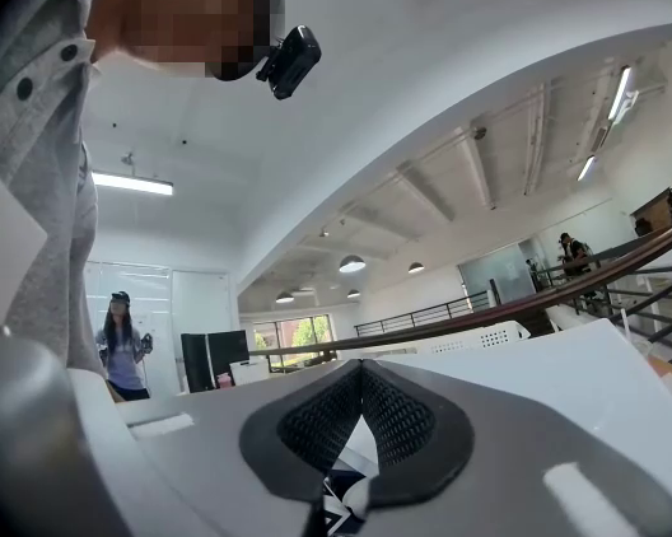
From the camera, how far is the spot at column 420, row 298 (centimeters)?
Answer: About 627.4 cm
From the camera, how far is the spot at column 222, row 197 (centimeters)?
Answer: About 328.9 cm
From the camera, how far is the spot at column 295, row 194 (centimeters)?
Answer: About 199.0 cm
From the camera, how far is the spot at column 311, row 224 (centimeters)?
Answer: About 191.6 cm
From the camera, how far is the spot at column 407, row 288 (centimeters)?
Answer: About 658.5 cm
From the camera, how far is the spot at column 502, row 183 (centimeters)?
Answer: About 369.0 cm
